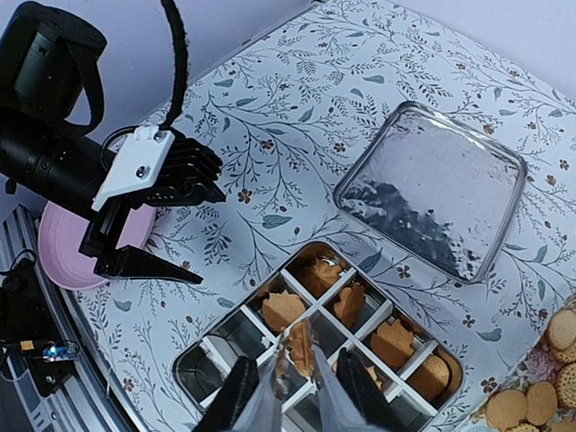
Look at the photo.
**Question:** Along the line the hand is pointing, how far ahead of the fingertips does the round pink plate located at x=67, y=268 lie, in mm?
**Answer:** 226

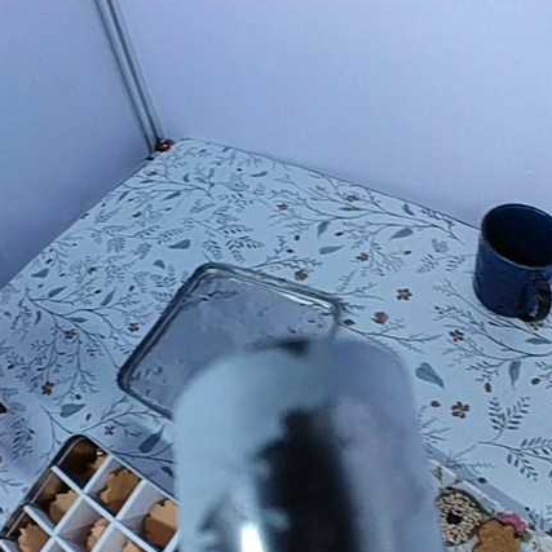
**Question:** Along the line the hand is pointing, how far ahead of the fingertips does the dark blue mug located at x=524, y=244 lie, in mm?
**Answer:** 338

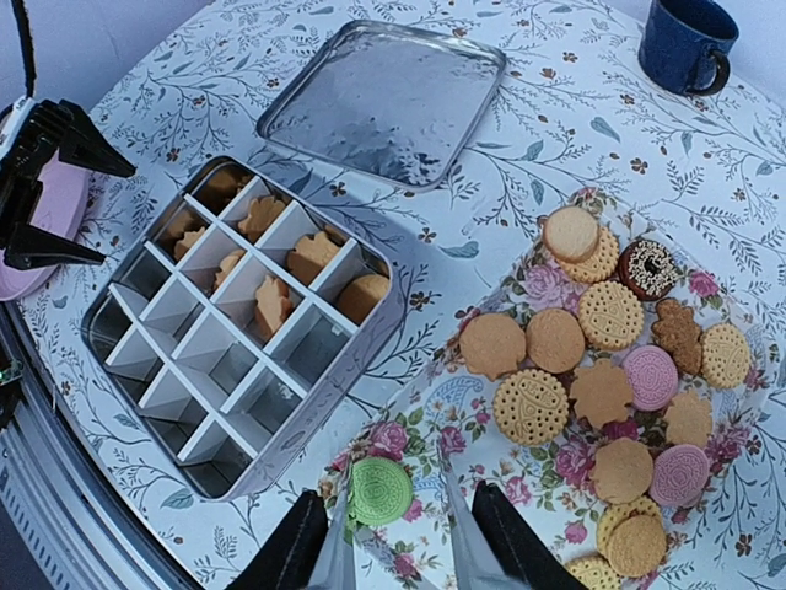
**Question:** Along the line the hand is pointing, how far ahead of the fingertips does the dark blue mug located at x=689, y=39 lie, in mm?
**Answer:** 263

